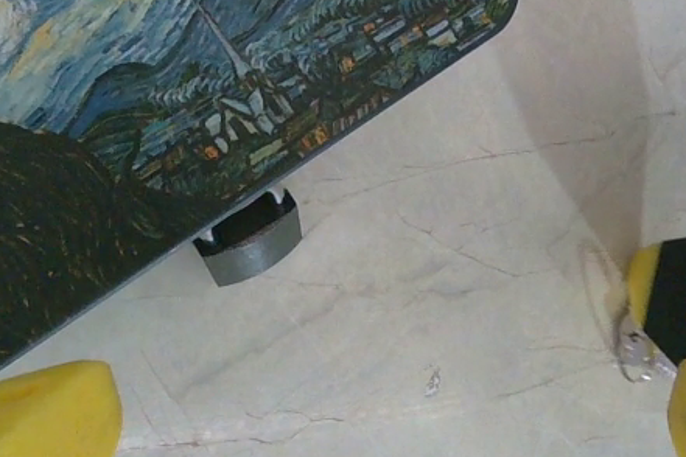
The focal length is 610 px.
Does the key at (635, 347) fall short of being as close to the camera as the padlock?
yes
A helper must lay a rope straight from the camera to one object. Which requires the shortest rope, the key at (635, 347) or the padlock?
the padlock
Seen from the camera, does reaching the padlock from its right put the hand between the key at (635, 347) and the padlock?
yes
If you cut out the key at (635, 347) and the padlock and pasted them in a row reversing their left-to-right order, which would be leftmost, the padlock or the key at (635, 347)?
the key
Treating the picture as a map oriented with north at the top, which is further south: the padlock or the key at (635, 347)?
the key
